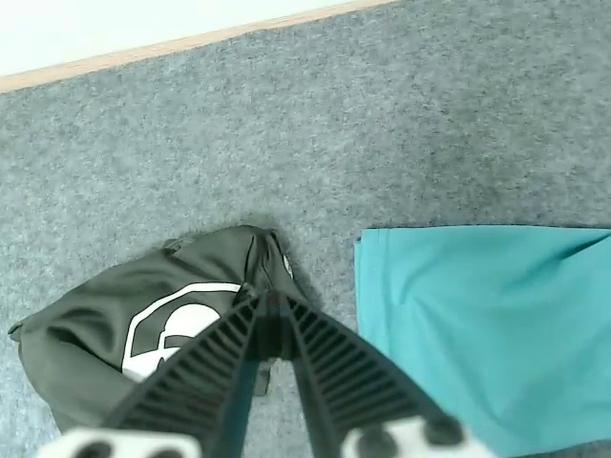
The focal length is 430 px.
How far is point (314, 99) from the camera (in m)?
0.346
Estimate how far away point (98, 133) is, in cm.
37.7
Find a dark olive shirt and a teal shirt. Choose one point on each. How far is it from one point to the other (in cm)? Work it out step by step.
Dark olive shirt: at (115, 324), depth ≈ 27.7 cm
Teal shirt: at (478, 324), depth ≈ 28.5 cm
Gap across the image ≈ 23.6 cm
Depth gap = 28.5 − 27.7 = 0.8 cm
Distance = √(gap across the image² + depth gap²) = √(23.6² + 0.8²) = 23.6 cm
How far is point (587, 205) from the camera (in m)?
0.289
